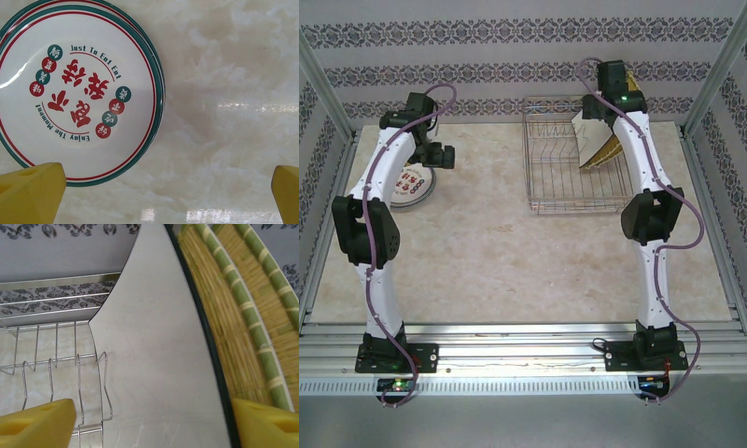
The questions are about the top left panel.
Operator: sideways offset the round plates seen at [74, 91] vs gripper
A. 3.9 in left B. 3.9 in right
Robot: A
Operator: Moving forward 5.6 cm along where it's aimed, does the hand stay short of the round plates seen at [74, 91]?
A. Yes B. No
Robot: A
